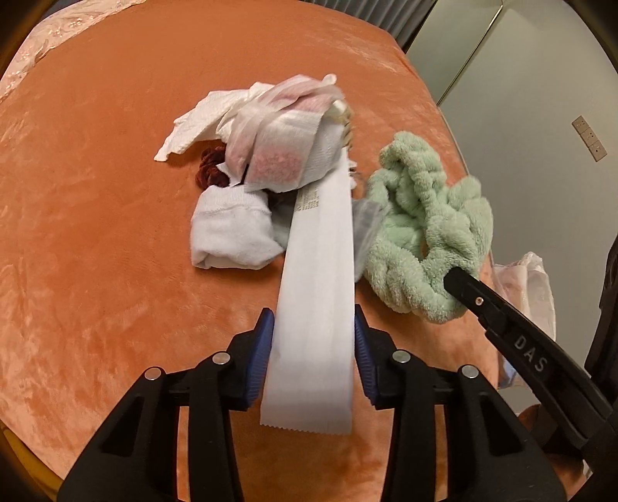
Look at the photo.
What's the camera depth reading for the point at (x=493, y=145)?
101.6 centimetres.
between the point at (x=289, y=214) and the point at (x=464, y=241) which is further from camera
The point at (x=289, y=214).
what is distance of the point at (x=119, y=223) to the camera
15.4 centimetres.
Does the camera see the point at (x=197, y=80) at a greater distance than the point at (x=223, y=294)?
Yes.
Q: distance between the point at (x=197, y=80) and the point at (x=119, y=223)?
23.7 centimetres.
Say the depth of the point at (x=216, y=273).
16.9 centimetres.
